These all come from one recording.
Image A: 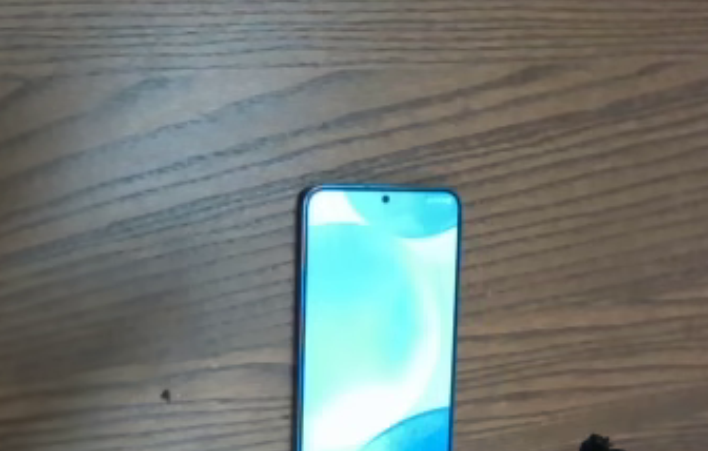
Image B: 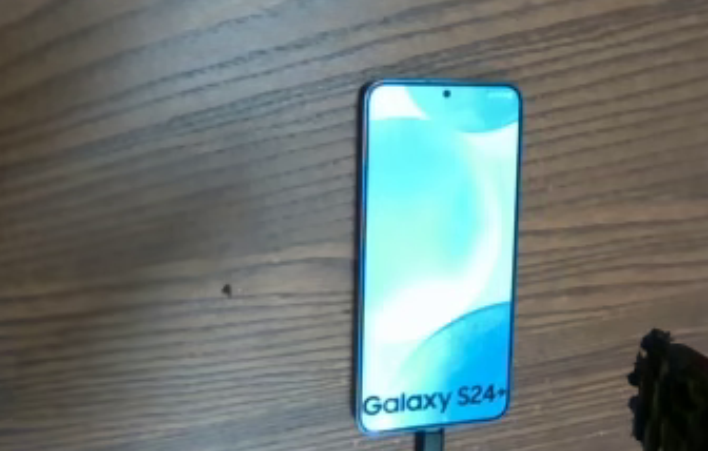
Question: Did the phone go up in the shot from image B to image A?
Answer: no

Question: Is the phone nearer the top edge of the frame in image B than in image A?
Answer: yes

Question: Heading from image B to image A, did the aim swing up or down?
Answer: up

